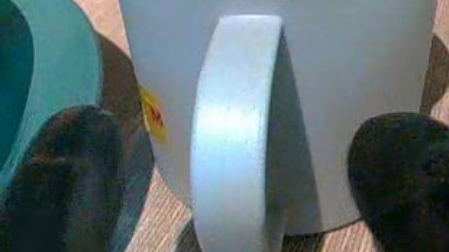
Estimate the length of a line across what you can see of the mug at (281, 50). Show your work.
Real size ≈ 6.9 cm
Endpoints: (140, 88), (435, 9)
Size in the image = √((435 − 140)² + (88 − 9)²) = 305 px
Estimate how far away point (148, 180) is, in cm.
16.8
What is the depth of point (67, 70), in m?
0.169
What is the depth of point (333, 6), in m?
0.108
